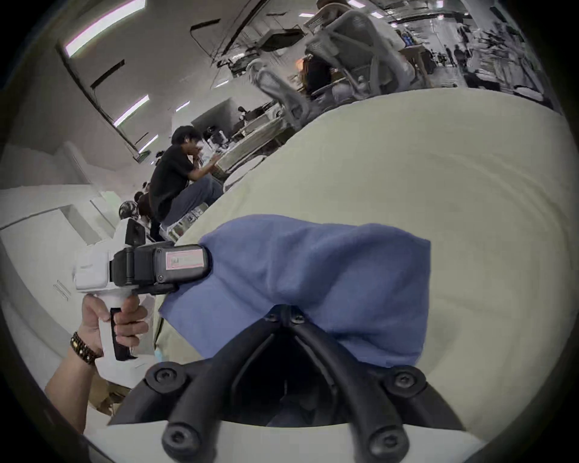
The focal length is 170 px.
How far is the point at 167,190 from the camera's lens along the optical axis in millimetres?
1016

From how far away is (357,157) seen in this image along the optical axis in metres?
0.272

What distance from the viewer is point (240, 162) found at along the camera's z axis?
4.584 ft

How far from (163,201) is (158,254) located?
1165mm

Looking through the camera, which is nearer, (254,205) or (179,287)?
(179,287)

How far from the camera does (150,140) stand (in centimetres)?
450.9

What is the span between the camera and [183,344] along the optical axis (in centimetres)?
18.3

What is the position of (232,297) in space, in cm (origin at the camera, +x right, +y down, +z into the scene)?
(-4.7, 5.5, 13.1)

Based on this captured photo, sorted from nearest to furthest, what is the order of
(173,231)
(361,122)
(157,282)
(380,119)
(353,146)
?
(157,282) → (353,146) → (380,119) → (361,122) → (173,231)

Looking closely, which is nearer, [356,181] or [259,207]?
[356,181]

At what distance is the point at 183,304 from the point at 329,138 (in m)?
0.503

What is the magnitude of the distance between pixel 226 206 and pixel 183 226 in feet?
3.089

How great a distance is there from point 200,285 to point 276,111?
2.652 meters

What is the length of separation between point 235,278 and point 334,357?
4.09 inches

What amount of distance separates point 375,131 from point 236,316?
0.424 m

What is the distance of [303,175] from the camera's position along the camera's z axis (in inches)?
13.22

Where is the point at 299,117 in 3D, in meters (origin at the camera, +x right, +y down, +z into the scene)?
(0.085, -1.008, 1.294)

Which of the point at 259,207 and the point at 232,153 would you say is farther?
the point at 232,153

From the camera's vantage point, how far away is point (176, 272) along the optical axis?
14.7 cm

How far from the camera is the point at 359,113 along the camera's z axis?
49.8 cm

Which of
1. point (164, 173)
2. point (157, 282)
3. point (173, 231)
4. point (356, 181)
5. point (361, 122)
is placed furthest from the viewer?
point (173, 231)

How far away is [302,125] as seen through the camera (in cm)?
134.7

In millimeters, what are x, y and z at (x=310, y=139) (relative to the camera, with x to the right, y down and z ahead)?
(72, -316, 534)
